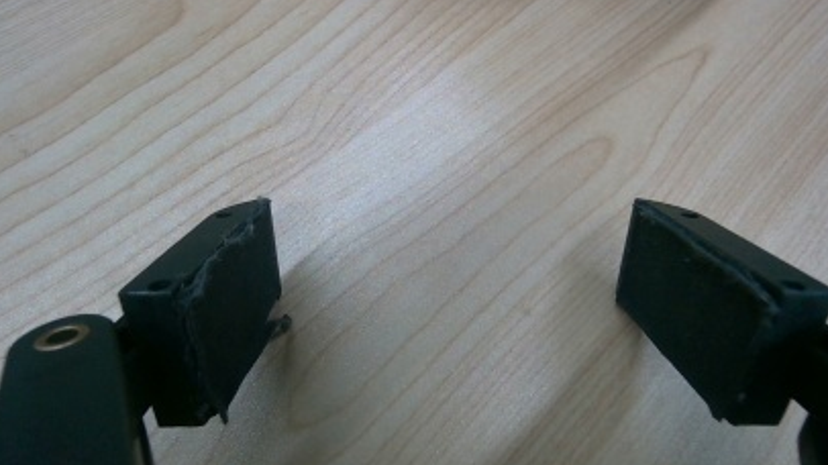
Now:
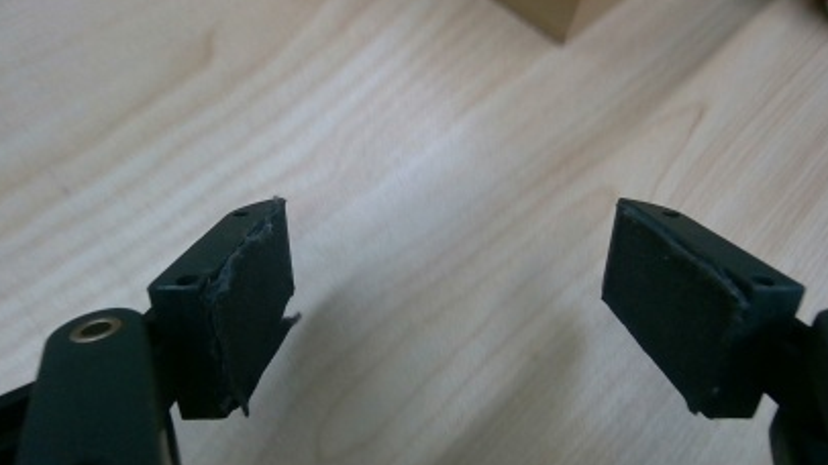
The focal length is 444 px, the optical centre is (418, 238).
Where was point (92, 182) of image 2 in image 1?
[54, 144]
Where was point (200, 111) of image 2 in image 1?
[170, 69]
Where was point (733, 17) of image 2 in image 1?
out of view
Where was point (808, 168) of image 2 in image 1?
[824, 109]
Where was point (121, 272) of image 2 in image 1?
[83, 234]
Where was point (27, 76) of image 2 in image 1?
out of view
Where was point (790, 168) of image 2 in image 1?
[803, 110]
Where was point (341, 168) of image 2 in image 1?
[318, 122]
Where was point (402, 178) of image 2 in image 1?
[383, 131]
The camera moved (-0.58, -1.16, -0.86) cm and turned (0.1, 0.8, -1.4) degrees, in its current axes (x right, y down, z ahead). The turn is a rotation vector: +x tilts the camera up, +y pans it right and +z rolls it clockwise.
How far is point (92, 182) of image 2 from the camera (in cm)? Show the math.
Match in image 1: (54, 144)
Lens distortion: small
Corrected for the turn = (54, 144) rotated by (-0.1, -0.8, 1.4) degrees = (46, 135)
Disparity in y = 135 - 182 = -47 px
Pixels from centre = 135 - 238 = -103 px
Depth = (focal length * move down - pixels from centre * move ahead) / disparity = (444 * (-1.16) - (-103) * (-0.86)) / (-47) = (-515.04 - 88.58) / (-47) = -603.62 / (-47) = 12.8 cm
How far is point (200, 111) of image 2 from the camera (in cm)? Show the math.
Match in image 1: (170, 69)
Lens distortion: small
Corrected for the turn = (170, 69) rotated by (-0.1, -0.8, 1.4) degrees = (166, 62)
Disparity in y = 62 - 111 = -49 px
Pixels from centre = 62 - 238 = -176 px
Depth = (focal length * move down - pixels from centre * move ahead) / disparity = (444 * (-1.16) - (-176) * (-0.86)) / (-49) = (-515.04 - 151.36) / (-49) = -666.4 / (-49) = 13.6 cm
